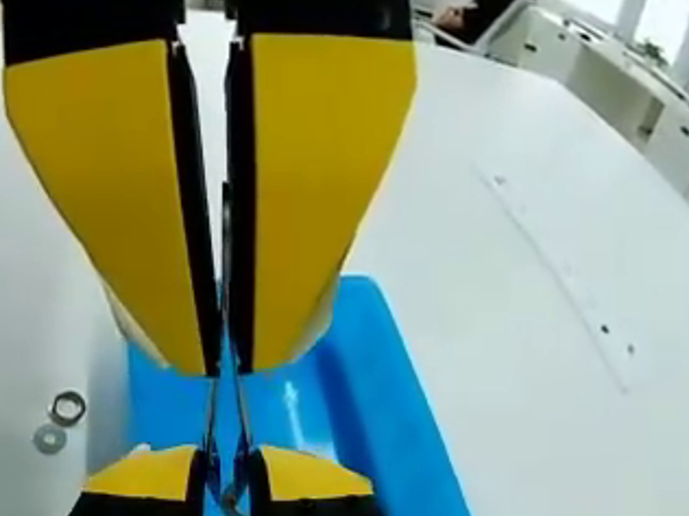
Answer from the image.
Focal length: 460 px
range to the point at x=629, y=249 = 48 centimeters.
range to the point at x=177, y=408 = 20 centimeters.
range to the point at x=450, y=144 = 51 centimeters.
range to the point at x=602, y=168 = 65 centimeters.
